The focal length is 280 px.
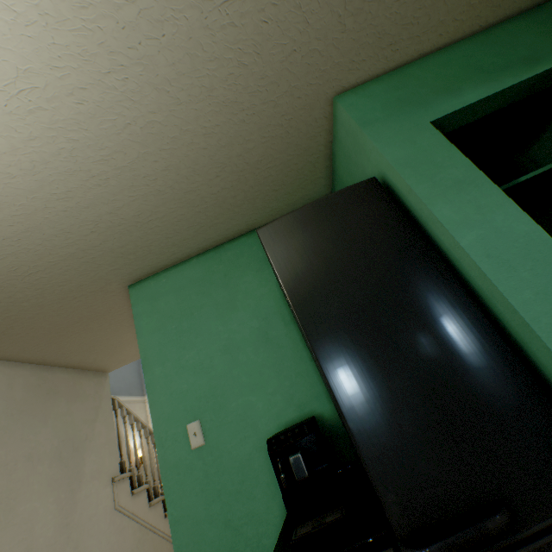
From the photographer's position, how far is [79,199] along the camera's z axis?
1.33 m

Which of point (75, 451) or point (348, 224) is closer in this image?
point (348, 224)

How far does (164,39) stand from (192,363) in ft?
5.17

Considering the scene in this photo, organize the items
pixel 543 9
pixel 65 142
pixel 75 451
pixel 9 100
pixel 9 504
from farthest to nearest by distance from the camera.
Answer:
pixel 75 451 > pixel 9 504 > pixel 543 9 > pixel 65 142 > pixel 9 100

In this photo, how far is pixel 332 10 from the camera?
108cm

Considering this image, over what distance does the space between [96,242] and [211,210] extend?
2.25ft

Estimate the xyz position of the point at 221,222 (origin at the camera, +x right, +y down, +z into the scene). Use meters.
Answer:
(-0.37, -0.36, 1.85)

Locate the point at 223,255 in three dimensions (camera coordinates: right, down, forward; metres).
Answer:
(-0.38, -0.15, 2.01)

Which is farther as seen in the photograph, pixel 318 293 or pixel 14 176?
pixel 14 176

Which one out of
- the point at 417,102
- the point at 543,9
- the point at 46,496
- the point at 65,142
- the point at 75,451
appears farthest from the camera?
the point at 75,451

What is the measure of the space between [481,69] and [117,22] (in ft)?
5.06

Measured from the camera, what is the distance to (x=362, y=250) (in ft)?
3.62

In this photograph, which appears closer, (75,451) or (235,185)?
(235,185)

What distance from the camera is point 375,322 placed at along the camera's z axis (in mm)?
983

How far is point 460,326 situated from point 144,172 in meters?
1.49

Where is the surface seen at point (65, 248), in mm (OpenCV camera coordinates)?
(-1176, -152, 1546)

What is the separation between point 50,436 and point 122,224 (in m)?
2.09

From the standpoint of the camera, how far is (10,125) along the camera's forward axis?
3.27ft

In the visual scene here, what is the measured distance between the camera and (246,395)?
1.60 metres

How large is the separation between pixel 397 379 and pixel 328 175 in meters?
1.41

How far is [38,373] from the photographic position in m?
2.46

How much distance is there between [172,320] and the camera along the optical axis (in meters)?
1.87

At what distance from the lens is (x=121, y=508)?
266cm
